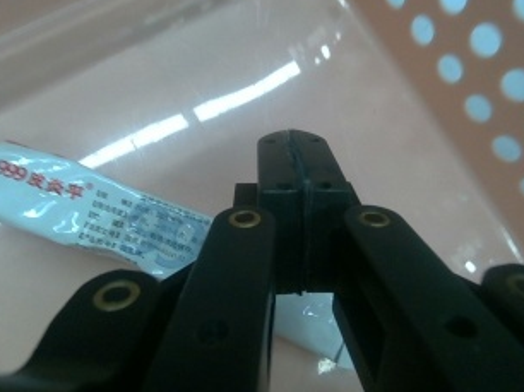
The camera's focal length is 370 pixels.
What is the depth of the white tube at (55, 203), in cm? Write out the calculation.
Actual span: about 2.1 cm
Edges: (44, 236), (70, 162)
Span in the image = sqrt((70 - 44)^2 + (236 - 162)^2) = 78 px
Depth = focal length * actual span / span in the image = 370 * 2.1 / 78 = 10.0 cm
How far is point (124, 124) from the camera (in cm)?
12.3
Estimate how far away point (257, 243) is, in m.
0.070
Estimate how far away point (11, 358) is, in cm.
10.8
